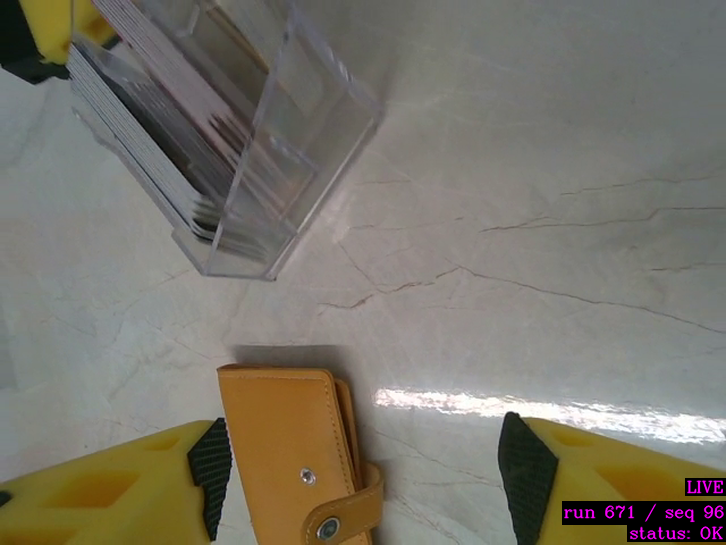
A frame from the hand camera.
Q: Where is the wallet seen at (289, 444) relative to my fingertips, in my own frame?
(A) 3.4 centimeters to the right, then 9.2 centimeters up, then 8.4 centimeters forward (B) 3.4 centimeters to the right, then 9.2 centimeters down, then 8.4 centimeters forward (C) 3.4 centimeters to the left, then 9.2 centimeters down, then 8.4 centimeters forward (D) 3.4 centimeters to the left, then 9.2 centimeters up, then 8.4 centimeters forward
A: C
